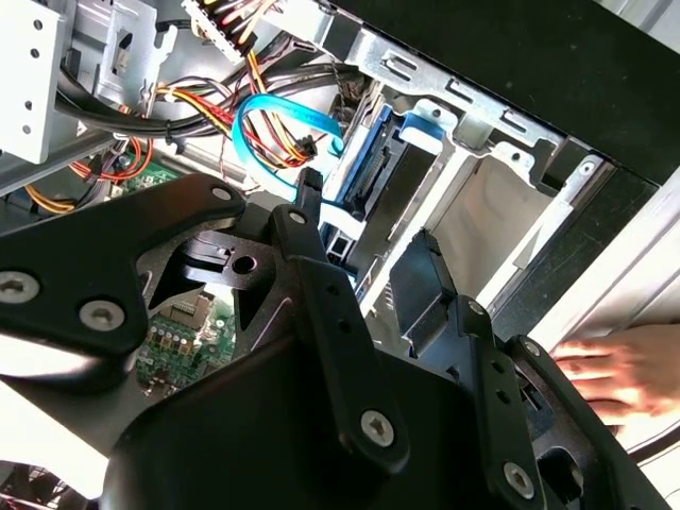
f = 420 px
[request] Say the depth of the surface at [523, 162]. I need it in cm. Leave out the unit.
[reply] 16.3
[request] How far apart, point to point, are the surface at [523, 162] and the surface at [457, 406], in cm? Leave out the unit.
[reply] 11.3
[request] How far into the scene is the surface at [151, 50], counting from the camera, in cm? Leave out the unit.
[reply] 24.2
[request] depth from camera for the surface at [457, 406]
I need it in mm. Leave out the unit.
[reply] 86
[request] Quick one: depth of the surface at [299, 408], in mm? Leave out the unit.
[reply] 69
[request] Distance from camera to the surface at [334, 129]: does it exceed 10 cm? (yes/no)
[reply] Yes.
